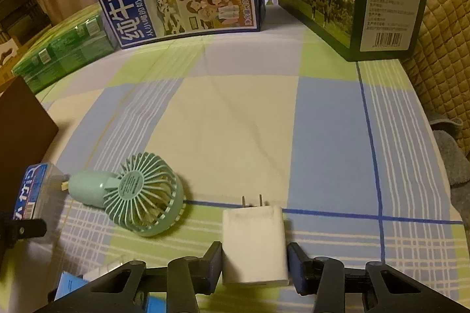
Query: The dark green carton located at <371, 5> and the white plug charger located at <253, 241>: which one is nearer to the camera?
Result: Between the dark green carton located at <371, 5> and the white plug charger located at <253, 241>, the one closer to the camera is the white plug charger.
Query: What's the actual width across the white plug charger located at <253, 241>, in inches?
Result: The breadth of the white plug charger located at <253, 241> is about 1.4 in.
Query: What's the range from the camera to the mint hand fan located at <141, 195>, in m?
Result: The mint hand fan located at <141, 195> lies at roughly 0.166 m from the camera.
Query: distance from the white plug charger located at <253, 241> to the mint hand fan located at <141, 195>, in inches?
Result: A straight line from the white plug charger located at <253, 241> to the mint hand fan located at <141, 195> would be 3.5 in long.
